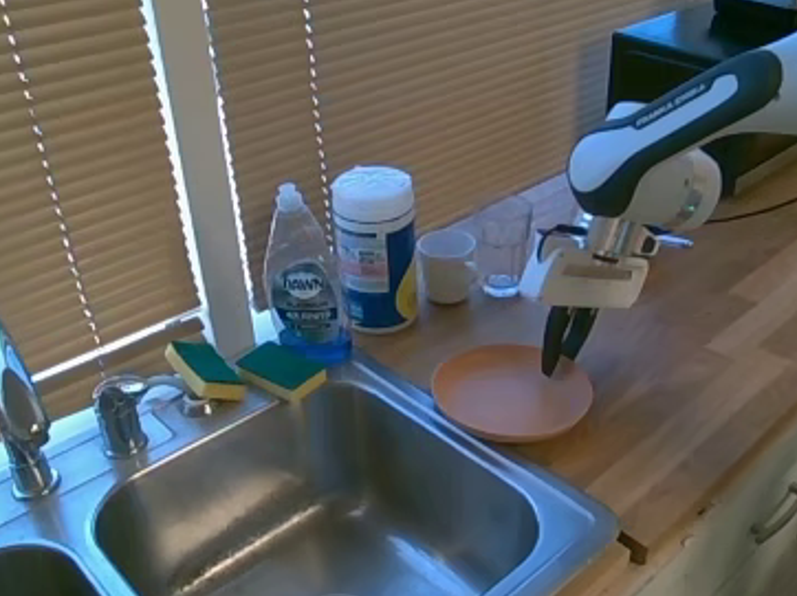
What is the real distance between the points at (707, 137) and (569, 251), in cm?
24.0
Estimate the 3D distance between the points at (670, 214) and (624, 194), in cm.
7.7
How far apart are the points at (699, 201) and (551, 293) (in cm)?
19.8
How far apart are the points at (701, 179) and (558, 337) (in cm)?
26.6
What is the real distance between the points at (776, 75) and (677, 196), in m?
0.183
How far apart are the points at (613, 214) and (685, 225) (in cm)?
9.9
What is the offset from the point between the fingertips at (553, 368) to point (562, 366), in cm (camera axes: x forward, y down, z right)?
0.5, -0.2, 1.2
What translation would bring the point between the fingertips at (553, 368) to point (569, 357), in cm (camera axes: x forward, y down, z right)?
-0.2, -1.4, 1.9
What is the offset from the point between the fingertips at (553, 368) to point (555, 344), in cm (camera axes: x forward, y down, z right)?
-3.2, -3.3, -0.1
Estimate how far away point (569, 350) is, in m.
1.122
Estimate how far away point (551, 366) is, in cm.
110.2
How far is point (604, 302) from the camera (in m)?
1.108
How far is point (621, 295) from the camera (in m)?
1.127
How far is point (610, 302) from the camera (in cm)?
111.7
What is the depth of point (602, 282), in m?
1.090
